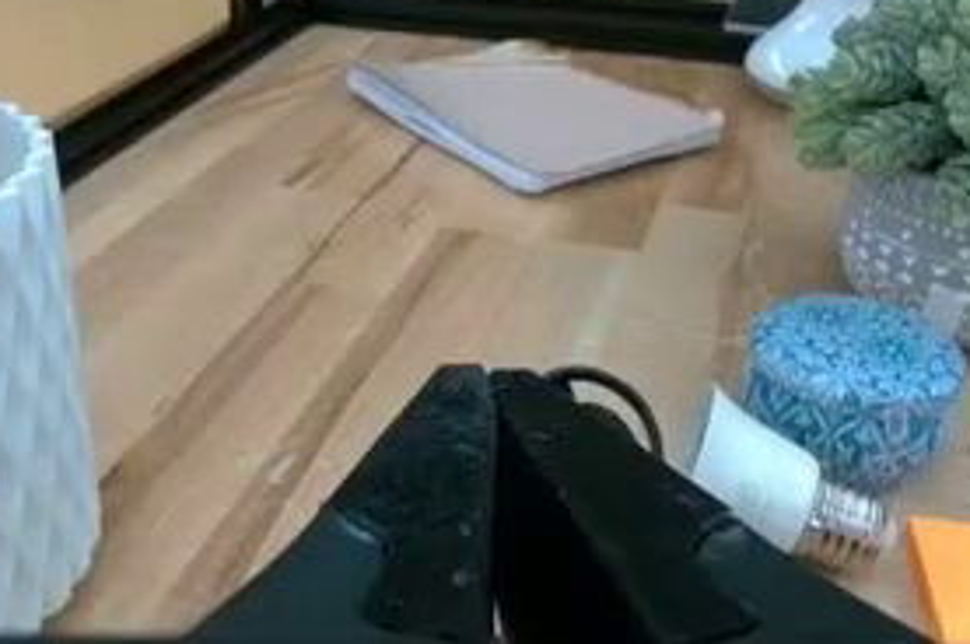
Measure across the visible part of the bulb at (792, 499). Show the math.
Real size ≈ 5.9 cm
Edges: (705, 438), (874, 557)
Size in the image = √((874 − 705)² + (557 − 438)²) = 207 px
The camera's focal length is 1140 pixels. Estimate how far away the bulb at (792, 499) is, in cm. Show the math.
Depth = focal length × real size / size in the image = 1140 × 5.9 / 207 = 32.5 cm
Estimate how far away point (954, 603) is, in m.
0.29
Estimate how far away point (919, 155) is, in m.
0.38
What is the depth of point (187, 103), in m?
0.67
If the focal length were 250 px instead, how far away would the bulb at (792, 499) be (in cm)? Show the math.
Depth = focal length × real size / size in the image = 250 × 5.9 / 207 = 7.1 cm
